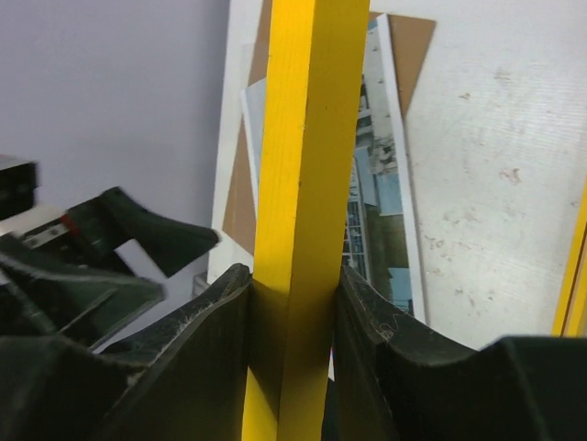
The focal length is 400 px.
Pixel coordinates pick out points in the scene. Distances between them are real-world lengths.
Between the spot at (182,189) and the spot at (539,318), the distance is 621 millimeters.
Between the spot at (177,72) and the spot at (261,89), the distance is 170 millimeters.
Between the spot at (299,72) and the spot at (2,232), the distance is 299 millimeters.
Of the pair the spot at (299,72) and the spot at (177,72), the one farther out is the spot at (177,72).
